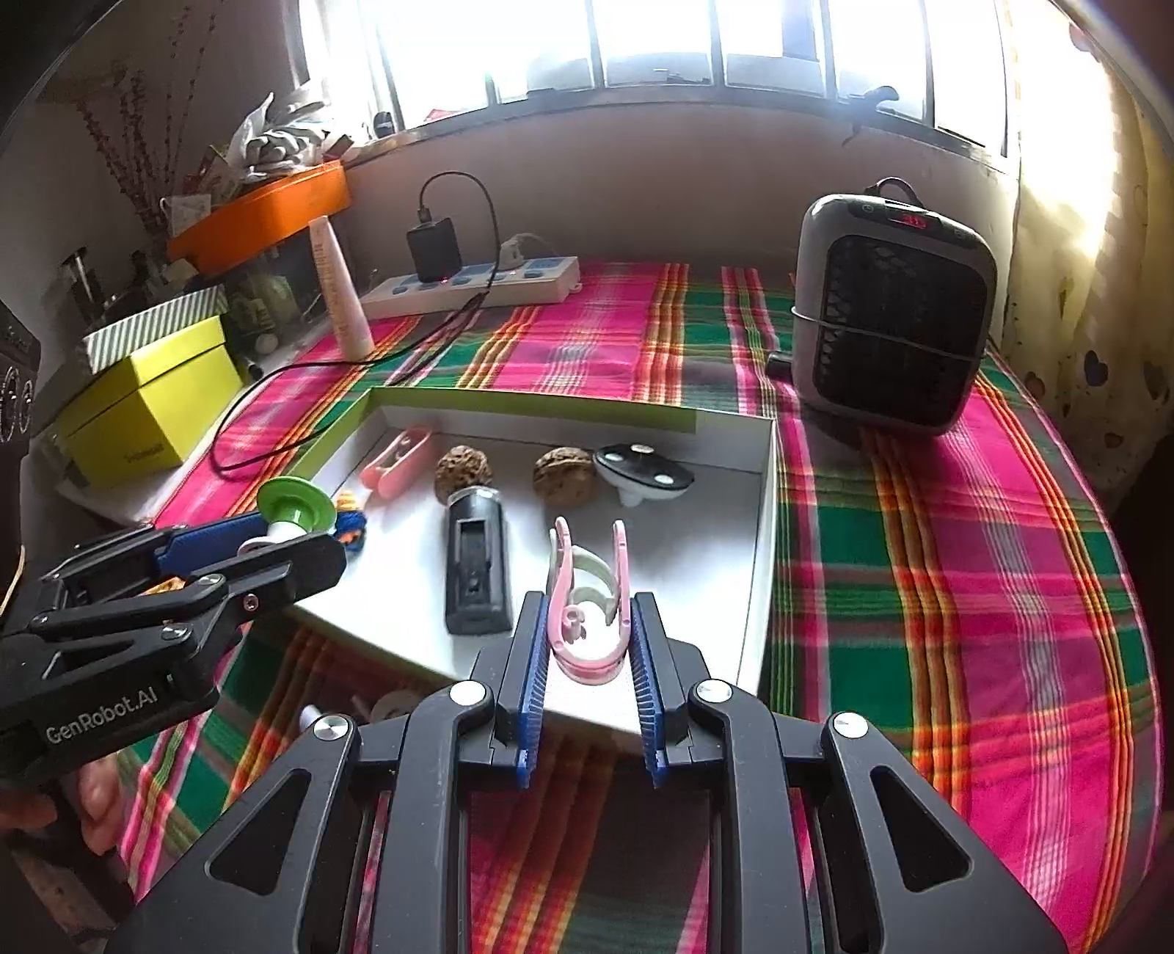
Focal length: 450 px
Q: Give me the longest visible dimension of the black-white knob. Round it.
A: It's 0.04 meters long.
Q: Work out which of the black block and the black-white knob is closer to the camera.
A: I'd say the black block.
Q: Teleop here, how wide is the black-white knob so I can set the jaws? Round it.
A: Somewhere near 0.03 meters.
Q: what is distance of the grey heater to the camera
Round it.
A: Its depth is about 0.18 meters.
